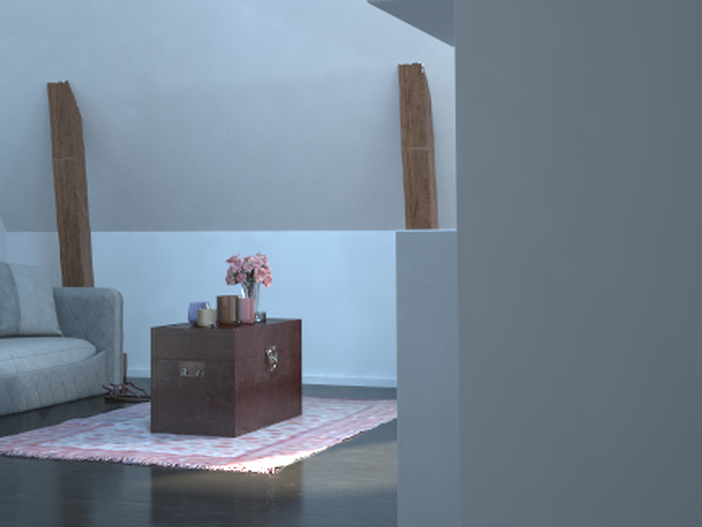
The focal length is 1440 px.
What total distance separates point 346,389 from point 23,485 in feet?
12.0

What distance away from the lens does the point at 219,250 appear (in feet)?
30.1

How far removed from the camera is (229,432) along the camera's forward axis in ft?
21.5

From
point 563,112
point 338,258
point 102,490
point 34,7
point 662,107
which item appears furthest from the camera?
point 338,258

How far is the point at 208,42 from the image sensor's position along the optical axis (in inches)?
322

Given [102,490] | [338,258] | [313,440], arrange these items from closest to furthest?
[102,490], [313,440], [338,258]

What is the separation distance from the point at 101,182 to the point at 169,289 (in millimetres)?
825

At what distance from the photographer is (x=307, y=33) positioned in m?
8.00

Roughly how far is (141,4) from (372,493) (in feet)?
12.9

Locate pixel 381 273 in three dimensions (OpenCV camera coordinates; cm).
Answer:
(18, 6, 887)

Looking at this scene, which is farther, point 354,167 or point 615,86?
point 354,167

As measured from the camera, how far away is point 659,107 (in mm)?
1338

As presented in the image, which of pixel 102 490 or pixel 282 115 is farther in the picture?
pixel 282 115

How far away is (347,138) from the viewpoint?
8437 millimetres

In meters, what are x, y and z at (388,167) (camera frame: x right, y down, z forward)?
(0.22, -0.57, 8.52)

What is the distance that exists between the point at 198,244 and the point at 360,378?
1361 millimetres

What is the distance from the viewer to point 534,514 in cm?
153

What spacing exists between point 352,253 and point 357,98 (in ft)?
3.71

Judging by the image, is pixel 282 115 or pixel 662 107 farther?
pixel 282 115

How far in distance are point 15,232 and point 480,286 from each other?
8390 millimetres

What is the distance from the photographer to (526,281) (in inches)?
60.2

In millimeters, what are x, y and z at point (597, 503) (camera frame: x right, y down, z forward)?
(234, 229, 1433)

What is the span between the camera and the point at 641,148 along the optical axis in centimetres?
136
